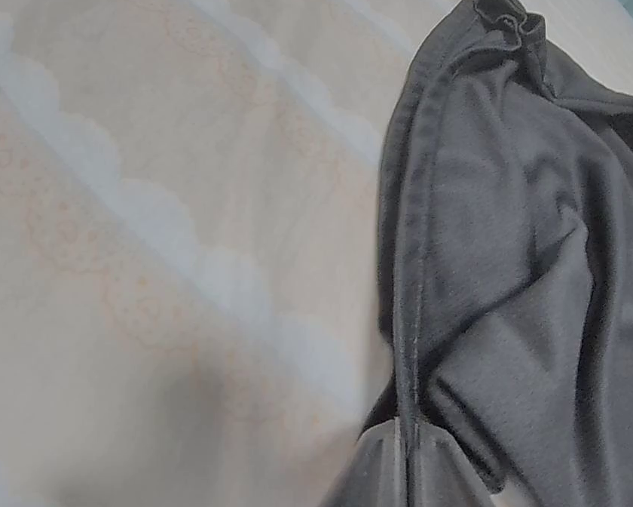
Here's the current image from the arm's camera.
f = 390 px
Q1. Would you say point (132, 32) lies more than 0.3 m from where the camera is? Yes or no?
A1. No.

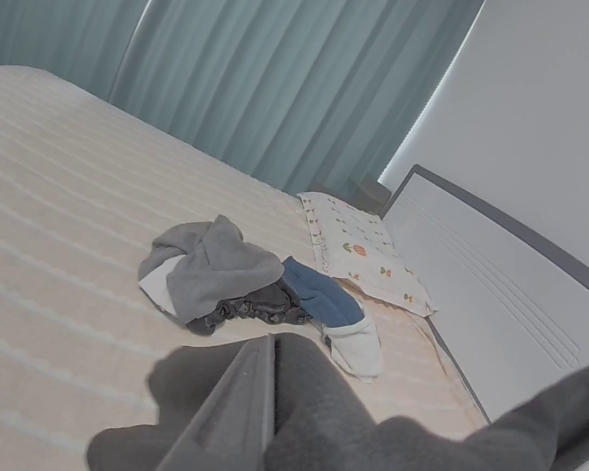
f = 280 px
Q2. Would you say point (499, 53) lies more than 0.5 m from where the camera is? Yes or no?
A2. Yes.

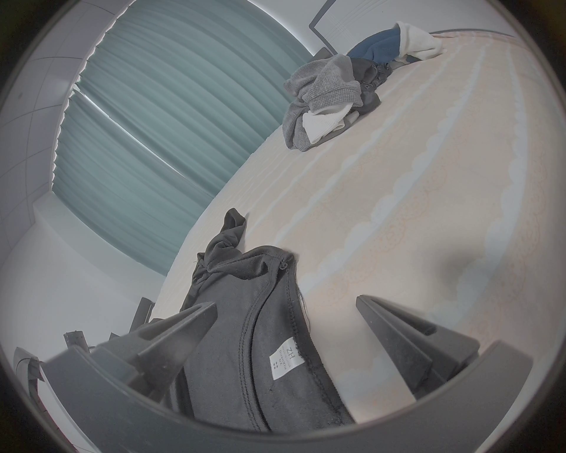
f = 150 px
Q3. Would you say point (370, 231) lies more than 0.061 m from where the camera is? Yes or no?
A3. Yes.

